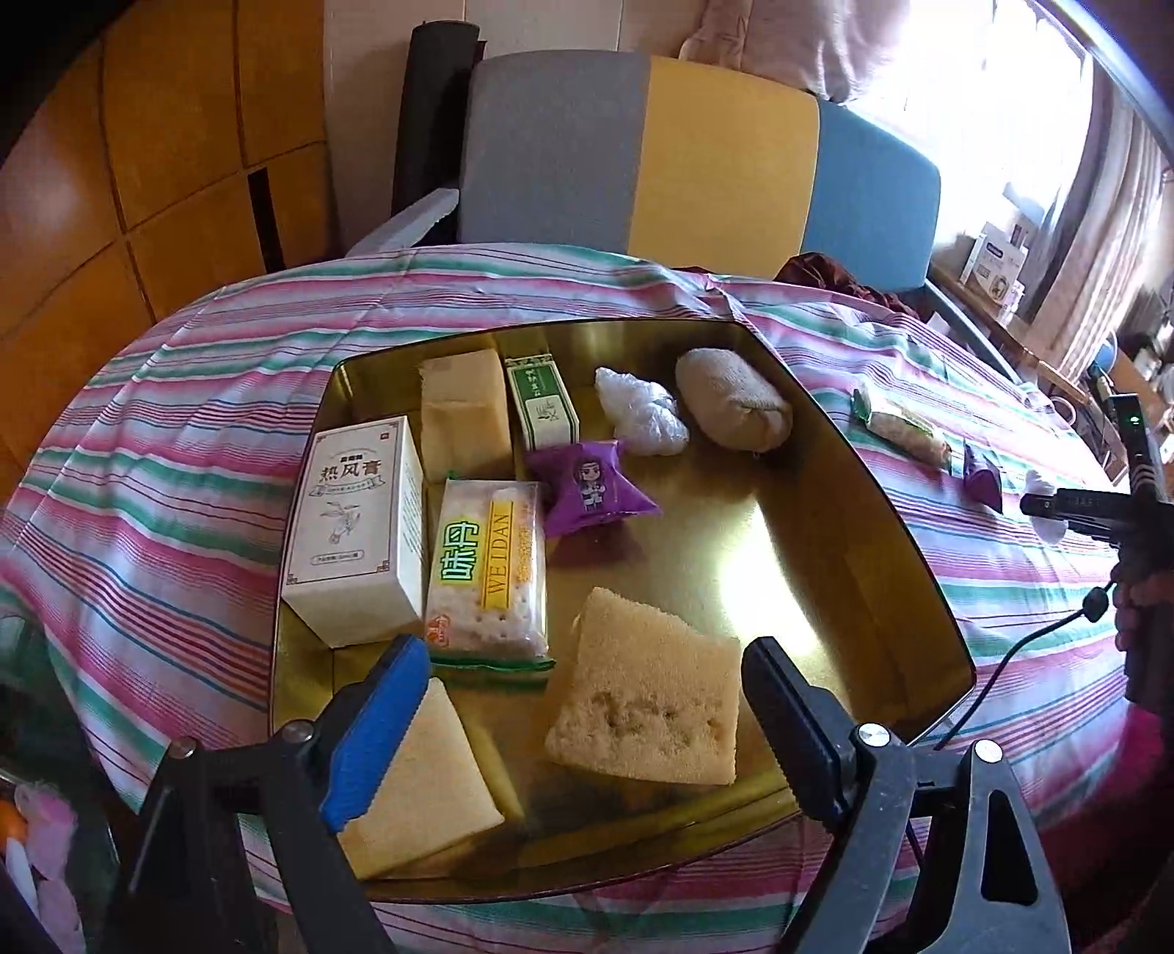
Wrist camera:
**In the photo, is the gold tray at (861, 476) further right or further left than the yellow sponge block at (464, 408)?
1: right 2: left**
1

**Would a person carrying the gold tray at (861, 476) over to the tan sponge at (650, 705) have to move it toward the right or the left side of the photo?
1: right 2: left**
2

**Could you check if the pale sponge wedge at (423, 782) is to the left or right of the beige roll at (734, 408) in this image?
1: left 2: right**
1

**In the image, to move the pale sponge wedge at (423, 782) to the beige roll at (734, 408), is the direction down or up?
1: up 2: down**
1

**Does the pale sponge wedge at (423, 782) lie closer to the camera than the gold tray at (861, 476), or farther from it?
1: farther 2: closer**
2

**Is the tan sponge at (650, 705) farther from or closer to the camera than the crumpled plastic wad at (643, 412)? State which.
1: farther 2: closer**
2

